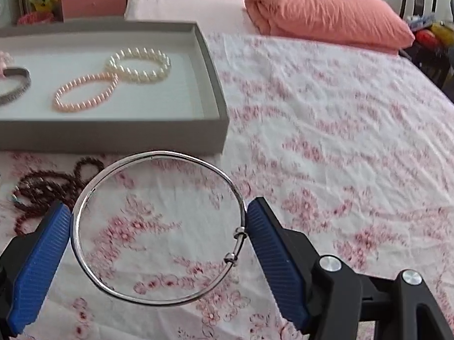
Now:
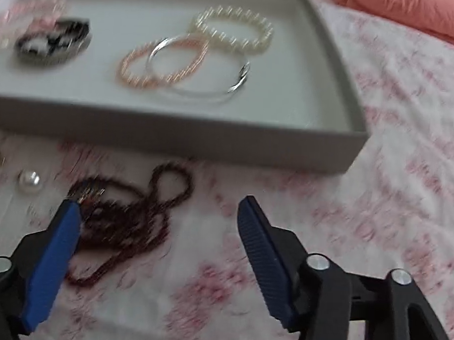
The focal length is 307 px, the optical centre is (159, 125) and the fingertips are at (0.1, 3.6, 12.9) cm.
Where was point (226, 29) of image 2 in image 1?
[134, 65]
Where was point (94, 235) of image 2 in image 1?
[38, 207]
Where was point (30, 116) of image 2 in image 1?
out of view
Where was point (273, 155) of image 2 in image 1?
[159, 142]
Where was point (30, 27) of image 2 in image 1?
out of view
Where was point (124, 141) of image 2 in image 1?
[56, 145]
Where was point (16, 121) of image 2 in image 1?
out of view
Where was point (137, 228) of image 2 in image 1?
[65, 199]
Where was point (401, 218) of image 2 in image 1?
[277, 180]
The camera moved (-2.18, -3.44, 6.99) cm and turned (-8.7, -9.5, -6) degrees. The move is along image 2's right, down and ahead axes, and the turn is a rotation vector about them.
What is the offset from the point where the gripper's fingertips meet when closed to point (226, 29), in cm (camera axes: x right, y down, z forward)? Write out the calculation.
Same point in image 1: (134, 65)
Lens distortion: too large to triangulate
Estimated depth ≈ 25.5 cm
Right of the camera ≈ 5.9 cm
Down from the camera ≈ -8.4 cm
Offset = (right, down, depth) - fingertips = (5.9, -8.4, 25.5) - (0.1, 3.6, 12.9) = (5.8, -12.0, 12.6) cm
Between the fingers? no
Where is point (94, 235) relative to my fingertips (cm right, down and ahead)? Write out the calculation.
Same point in image 1: (38, 207)
Lens distortion: noticeable, but triangulation still works here
Without the rotation = (38, 207) rotated by (8.7, 9.5, 6) degrees = (91, 146)
Parallax in y = 146 - 235 = -89 px
Pixels from centre = 146 - 125 = 21 px
Depth = (focal length × move down - pixels from centre × move ahead) / parallax = (307 × (-3.44) - 21 × 6.99) / (-89) = (-1056.08 - 146.79) / (-89) = -1202.87 / (-89) = 13.5 cm
Right of the camera ≈ -3.1 cm
Down from the camera ≈ 5.2 cm
Offset = (right, down, depth) - fingertips = (-3.1, 5.2, 13.5) - (0.1, 3.6, 12.9) = (-3.2, 1.6, 0.6) cm
Between the fingers? maybe
